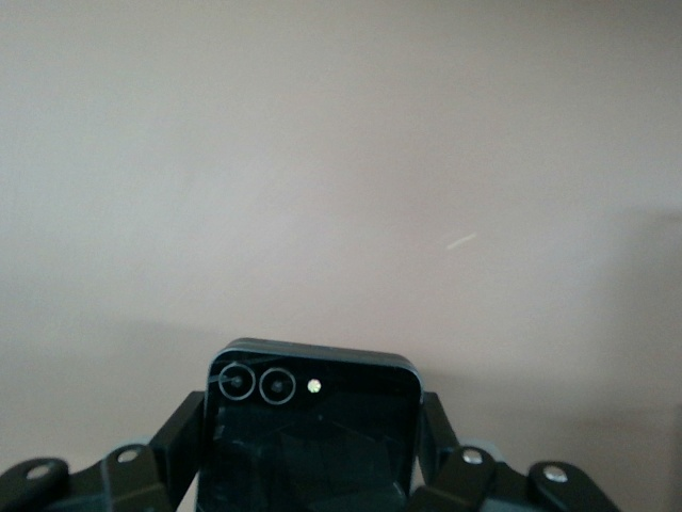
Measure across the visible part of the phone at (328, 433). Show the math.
Actual span ≈ 6.8 cm
Edges: (205, 423), (415, 441)
Apparent span = √((415 − 205)² + (441 − 423)²) = 211 px
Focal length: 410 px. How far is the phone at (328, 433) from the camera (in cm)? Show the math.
Depth = focal length × actual span ÷ apparent span = 410 × 6.8 ÷ 211 = 13.2 cm
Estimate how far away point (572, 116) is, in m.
0.295
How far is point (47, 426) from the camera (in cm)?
27.3
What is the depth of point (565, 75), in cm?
29.7
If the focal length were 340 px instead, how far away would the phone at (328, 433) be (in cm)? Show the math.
Depth = focal length × actual span ÷ apparent span = 340 × 6.8 ÷ 211 = 11.0 cm
